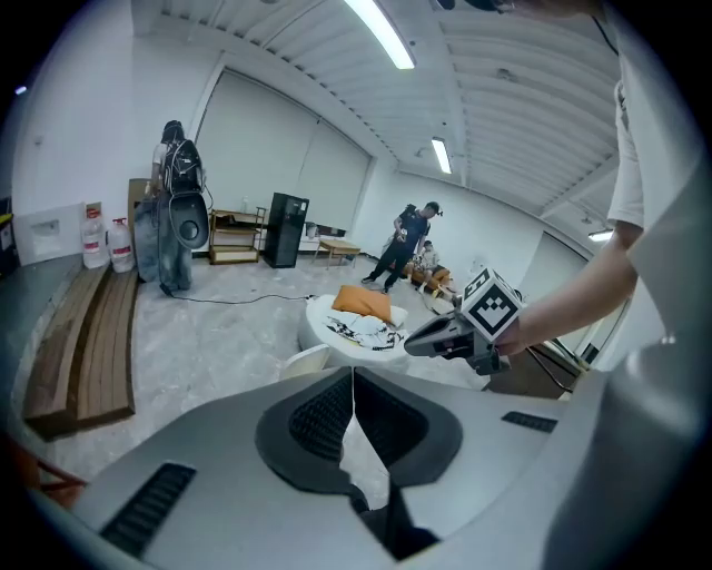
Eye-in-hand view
Tell me the distance from the viewpoint to the surface at (x=253, y=333).
[A] 3.9 ft
[B] 2.0 ft
=> [A] 3.9 ft
camera to the surface at (x=255, y=231) distance pls
[A] 6.9 ft
[B] 13.0 ft
=> [A] 6.9 ft
closer one? the surface at (x=506, y=245) / the surface at (x=298, y=234)
[A] the surface at (x=298, y=234)
[B] the surface at (x=506, y=245)
=> [A] the surface at (x=298, y=234)
Relative to the camera, is the surface at (x=411, y=186) nearer than the surface at (x=412, y=239)?
[A] Yes
[B] No
=> [B] No
Less than 3 ft from the camera: is that where the surface at (x=254, y=174) is?
[A] No
[B] Yes
=> [A] No
What distance separates the surface at (x=298, y=234) from the surface at (x=411, y=186)?
[A] 11.6 ft
[B] 21.1 ft
[C] 38.4 ft
=> [A] 11.6 ft
